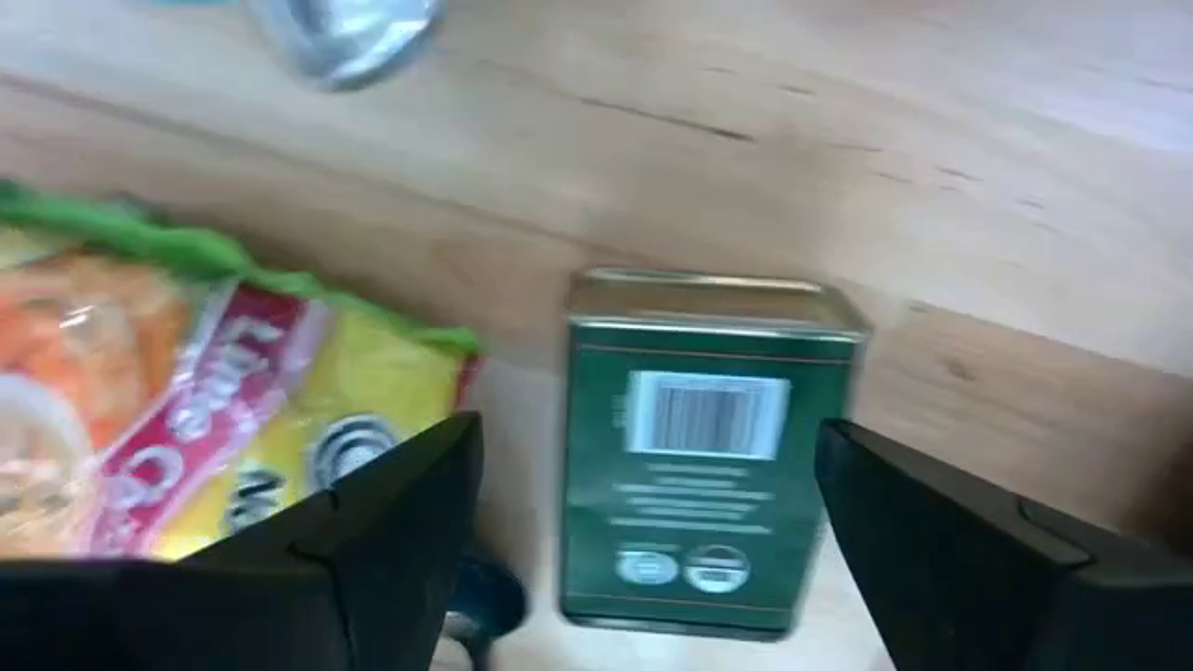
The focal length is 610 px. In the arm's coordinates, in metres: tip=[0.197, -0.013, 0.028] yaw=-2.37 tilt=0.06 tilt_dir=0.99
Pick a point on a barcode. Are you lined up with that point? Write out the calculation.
Barcode: pixel (701, 416)
Where the gripper would land: (653, 403)
Offset right in the picture: about 0.009 m
Offset up in the picture: about -0.003 m
Picture right, in the arm's axes = (cos(yaw), sin(yaw)) = (cos(-2.37), sin(-2.37)) = (-0.717, -0.697)
Picture up, in the arm's axes = (-sin(yaw), cos(yaw)) = (0.697, -0.717)
Move = offset right * picture right + offset up * picture up = 0.009 * (-0.717, -0.697) + (-0.003) * (0.697, -0.717) = (-0.009, -0.004) m
Goal = tip + move = (0.197, -0.013) + (-0.009, -0.004) = (0.188, -0.017) m
Length of the move = sqrt((-0.009)^2 + (-0.004)^2) = 0.010 m
Lined up (within 0.02 m)? 0.010 < 0.02, so yes
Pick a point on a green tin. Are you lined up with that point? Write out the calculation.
Green tin: pixel (711, 355)
Where the gripper would land: (653, 403)
Offset right in the picture: about 0.010 m
Offset up in the picture: about 0.011 m
Picture right, in the arm's axes = (cos(yaw), sin(yaw)) = (cos(-2.37), sin(-2.37)) = (-0.717, -0.697)
Picture up, in the arm's axes = (-sin(yaw), cos(yaw)) = (0.697, -0.717)
Move = offset right * picture right + offset up * picture up = 0.010 * (-0.717, -0.697) + 0.011 * (0.697, -0.717) = (0.000, -0.015) m
Goal = tip + move = (0.197, -0.013) + (0.000, -0.015) = (0.197, -0.028) m
Length of the move = sqrt(0.000^2 + (-0.015)^2) = 0.015 m
Lined up (within 0.02 m)? 0.015 < 0.02, so yes
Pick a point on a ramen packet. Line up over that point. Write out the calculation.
Ramen packet: pixel (213, 381)
Where the gripper would land: (653, 403)
Offset right in the picture: about -0.093 m
Offset up in the picture: about 0.002 m
Picture right, in the arm's axes = (cos(yaw), sin(yaw)) = (cos(-2.37), sin(-2.37)) = (-0.717, -0.697)
Picture up, in the arm's axes = (-sin(yaw), cos(yaw)) = (0.697, -0.717)
Move = offset right * picture right + offset up * picture up = -0.093 * (-0.717, -0.697) + 0.002 * (0.697, -0.717) = (0.068, 0.063) m
Goal = tip + move = (0.197, -0.013) + (0.068, 0.063) = (0.265, 0.050) m
Length of the move = sqrt(0.068^2 + 0.063^2) = 0.093 m
Lined up already (within 0.02 m)? 0.093 >= 0.02, so no
